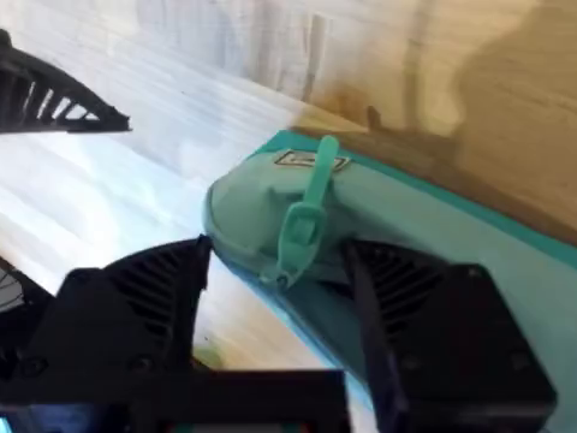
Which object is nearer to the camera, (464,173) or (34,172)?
(464,173)

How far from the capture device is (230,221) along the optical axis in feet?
0.66

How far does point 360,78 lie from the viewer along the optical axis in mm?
228

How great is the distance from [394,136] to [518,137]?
5.7 cm

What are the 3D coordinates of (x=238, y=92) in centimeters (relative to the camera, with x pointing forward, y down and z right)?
(26.9, -7.7, -3.1)

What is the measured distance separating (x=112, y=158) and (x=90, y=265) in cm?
15.3

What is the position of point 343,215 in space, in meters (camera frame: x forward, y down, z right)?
(0.205, 0.000, 0.025)

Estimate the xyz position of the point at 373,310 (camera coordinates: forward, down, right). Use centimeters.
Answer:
(14.0, 3.0, 2.7)

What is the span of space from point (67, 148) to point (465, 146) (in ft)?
1.08

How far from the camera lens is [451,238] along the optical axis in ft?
0.66

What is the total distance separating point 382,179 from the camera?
216 millimetres

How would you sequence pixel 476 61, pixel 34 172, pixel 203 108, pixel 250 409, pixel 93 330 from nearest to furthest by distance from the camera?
pixel 250 409, pixel 93 330, pixel 476 61, pixel 203 108, pixel 34 172

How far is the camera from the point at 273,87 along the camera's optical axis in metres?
0.26

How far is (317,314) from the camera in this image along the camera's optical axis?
0.647ft

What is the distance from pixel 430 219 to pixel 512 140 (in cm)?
5.2

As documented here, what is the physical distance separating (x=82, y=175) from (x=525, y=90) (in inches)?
13.80

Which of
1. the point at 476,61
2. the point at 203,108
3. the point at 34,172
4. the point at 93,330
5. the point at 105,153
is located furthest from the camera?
the point at 34,172

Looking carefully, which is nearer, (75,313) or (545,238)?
(75,313)

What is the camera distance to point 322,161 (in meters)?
0.21

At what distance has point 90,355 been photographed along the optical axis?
0.11 metres

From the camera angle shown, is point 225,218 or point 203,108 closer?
point 225,218

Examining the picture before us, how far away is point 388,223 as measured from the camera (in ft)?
0.67

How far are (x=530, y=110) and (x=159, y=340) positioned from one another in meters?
0.18
